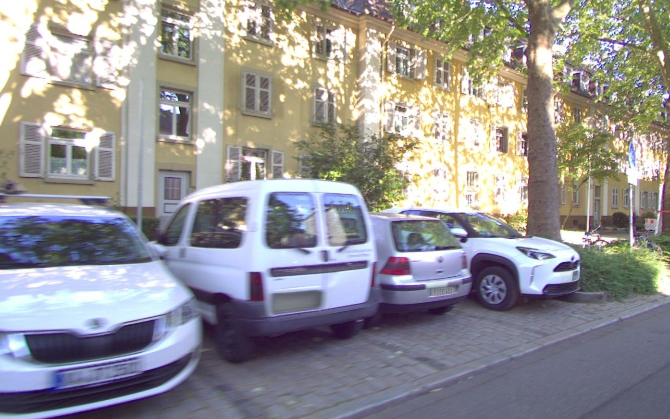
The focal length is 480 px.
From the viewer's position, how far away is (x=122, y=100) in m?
16.1

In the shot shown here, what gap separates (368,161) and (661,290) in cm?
1142

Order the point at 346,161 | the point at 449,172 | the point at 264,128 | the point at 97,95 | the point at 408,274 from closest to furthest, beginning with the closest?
the point at 408,274
the point at 97,95
the point at 346,161
the point at 264,128
the point at 449,172

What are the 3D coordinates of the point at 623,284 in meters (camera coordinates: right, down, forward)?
(5.20, 1.30, 8.52)

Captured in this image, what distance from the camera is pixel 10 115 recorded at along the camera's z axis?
1412 cm

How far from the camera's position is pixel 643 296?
863cm

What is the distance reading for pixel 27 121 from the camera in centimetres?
1434

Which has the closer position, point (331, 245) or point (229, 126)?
point (331, 245)

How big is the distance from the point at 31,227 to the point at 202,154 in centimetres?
1334

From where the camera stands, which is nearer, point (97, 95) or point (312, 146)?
point (97, 95)

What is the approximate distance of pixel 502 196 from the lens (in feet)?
97.5

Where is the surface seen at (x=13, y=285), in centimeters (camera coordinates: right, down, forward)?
(-225, 51, 336)

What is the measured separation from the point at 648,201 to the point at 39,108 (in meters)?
51.1

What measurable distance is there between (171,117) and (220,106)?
1.96 meters

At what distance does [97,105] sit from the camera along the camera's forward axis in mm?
15611

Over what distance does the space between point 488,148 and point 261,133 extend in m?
15.4

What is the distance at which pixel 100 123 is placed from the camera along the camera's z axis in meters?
15.7

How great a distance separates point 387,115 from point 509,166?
36.9 feet

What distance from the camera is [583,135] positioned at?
31.1 m

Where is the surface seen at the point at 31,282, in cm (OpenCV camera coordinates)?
(-214, 50, 340)

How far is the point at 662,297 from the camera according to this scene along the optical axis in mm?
8598

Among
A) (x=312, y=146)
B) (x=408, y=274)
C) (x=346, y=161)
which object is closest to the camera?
(x=408, y=274)
